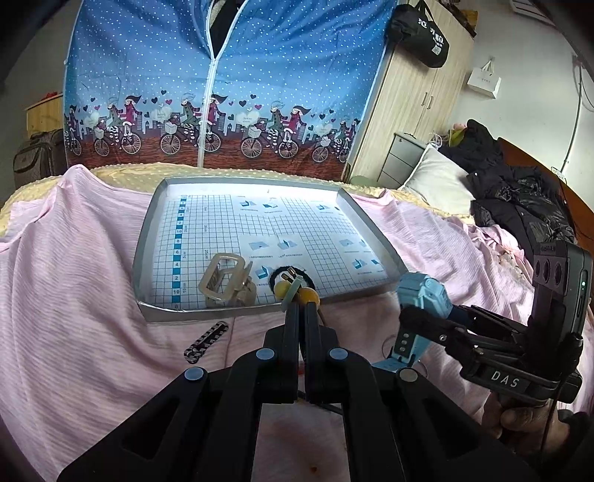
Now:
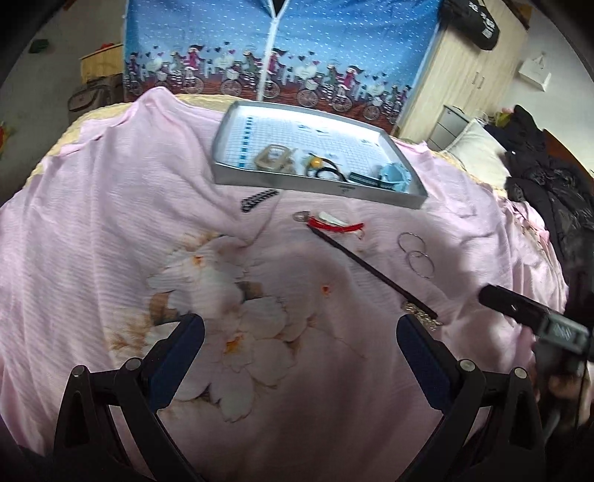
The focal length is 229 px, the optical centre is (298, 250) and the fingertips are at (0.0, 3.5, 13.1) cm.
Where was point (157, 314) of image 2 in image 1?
out of view
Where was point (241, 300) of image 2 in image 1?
out of view
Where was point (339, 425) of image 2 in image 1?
out of view
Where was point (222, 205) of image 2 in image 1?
[162, 363]
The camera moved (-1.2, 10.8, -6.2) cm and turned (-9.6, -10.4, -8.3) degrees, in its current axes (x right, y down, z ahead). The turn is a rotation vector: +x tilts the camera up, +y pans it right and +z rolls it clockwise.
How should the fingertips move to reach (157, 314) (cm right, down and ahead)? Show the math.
Same point in image 1: out of view, so can't triangulate
Estimated depth ≈ 12.6 cm
Right of the camera ≈ -9.3 cm
Down from the camera ≈ 4.2 cm
Offset = (right, down, depth) - fingertips = (-9.3, 4.2, 12.6) - (0.0, 3.5, 13.1) = (-9.3, 0.7, -0.5) cm
Between the fingers? no
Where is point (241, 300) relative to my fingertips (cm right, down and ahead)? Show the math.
Same point in image 1: out of view, so can't triangulate
Estimated depth ≈ 14.8 cm
Right of the camera ≈ -3.8 cm
Down from the camera ≈ 3.4 cm
Offset = (right, down, depth) - fingertips = (-3.8, 3.4, 14.8) - (0.0, 3.5, 13.1) = (-3.8, -0.1, 1.7) cm
Between the fingers? no
